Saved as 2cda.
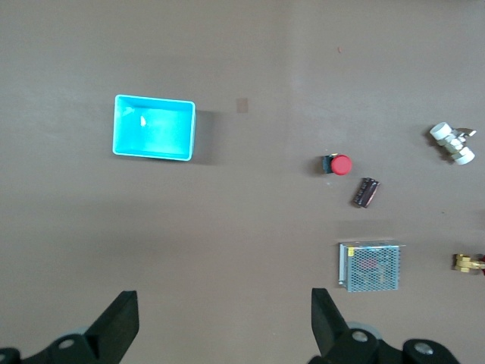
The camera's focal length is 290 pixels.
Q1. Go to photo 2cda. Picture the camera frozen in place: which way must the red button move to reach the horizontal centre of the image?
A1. left

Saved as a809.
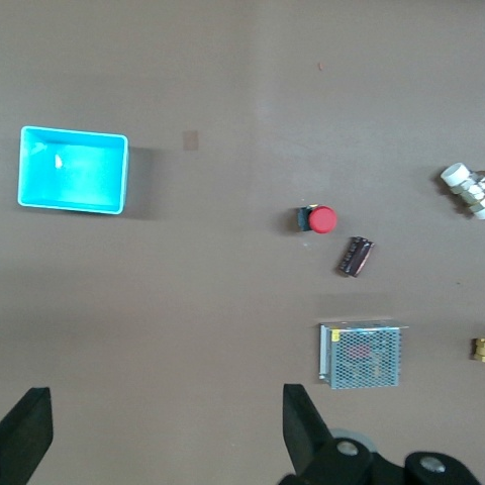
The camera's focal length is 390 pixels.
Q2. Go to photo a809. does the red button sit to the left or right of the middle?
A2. right

